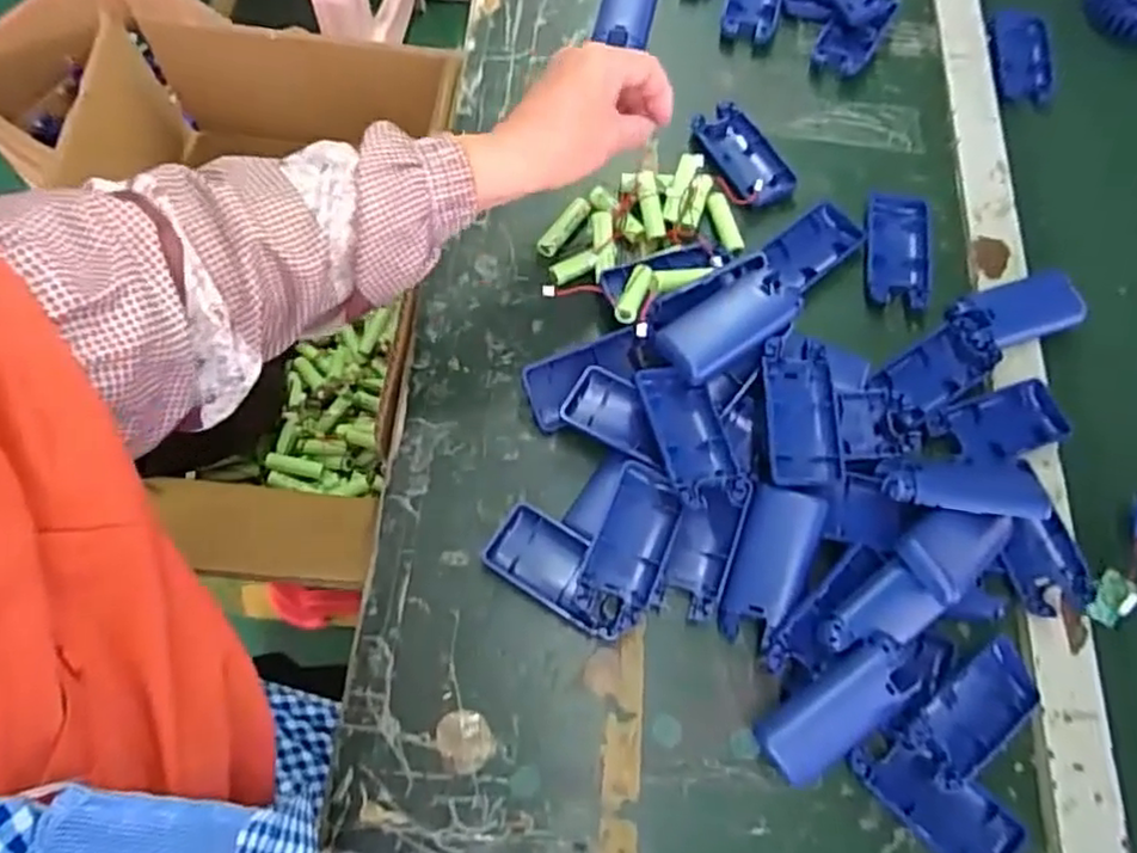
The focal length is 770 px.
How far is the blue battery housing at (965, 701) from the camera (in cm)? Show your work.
Opposite edges: (913, 745), (1013, 645)
True size ≈ 7.7 cm
Apparent size = √((1013 - 913)² + (745 - 645)²) = 141 px
Depth = focal length · true size / apparent size = 770 · 7.7 / 141 = 42.0 cm
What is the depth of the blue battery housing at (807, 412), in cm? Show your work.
Opposite edges: (793, 337), (804, 488)
True size ≈ 9.1 cm
Apparent size = √((804 - 793)² + (488 - 337)²) = 151 px
Depth = focal length · true size / apparent size = 770 · 9.1 / 151 = 46.4 cm
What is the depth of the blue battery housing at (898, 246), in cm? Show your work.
Opposite edges: (912, 197), (911, 312)
True size ≈ 8.3 cm
Apparent size = √((912 - 911)² + (312 - 197)²) = 115 px
Depth = focal length · true size / apparent size = 770 · 8.3 / 115 = 55.6 cm
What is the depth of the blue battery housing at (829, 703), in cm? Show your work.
Opposite edges: (770, 762), (919, 641)
True size ≈ 10.3 cm
Apparent size = √((919 - 770)² + (762 - 641)²) = 192 px
Depth = focal length · true size / apparent size = 770 · 10.3 / 192 = 41.3 cm
